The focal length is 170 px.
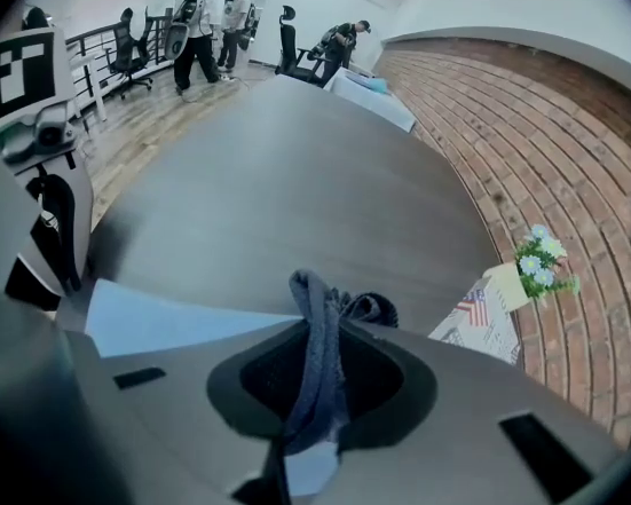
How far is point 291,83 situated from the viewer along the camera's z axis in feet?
1.344

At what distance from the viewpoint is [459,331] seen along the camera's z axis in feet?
0.508

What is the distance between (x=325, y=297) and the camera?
0.114 meters

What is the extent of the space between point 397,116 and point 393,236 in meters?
1.126

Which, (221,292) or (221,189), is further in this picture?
(221,189)

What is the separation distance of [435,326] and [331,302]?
0.177 m

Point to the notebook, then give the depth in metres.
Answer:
[172,318], 0.107 metres

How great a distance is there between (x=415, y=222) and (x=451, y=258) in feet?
0.328

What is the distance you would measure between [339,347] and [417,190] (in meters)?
0.363

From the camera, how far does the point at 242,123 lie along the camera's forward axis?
0.779 feet

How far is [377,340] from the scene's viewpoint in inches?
2.96

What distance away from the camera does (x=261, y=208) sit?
181mm

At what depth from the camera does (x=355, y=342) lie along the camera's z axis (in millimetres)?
83

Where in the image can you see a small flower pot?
(537, 262)

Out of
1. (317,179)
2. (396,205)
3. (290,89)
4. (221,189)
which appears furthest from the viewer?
(290,89)

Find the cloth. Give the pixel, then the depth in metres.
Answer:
(317, 334), 0.096 metres

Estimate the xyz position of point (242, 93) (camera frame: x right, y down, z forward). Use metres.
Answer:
(-0.176, -0.362, 0.289)

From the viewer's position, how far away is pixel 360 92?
0.775m

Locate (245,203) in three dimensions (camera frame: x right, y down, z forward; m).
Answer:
(-0.077, -0.053, 0.178)
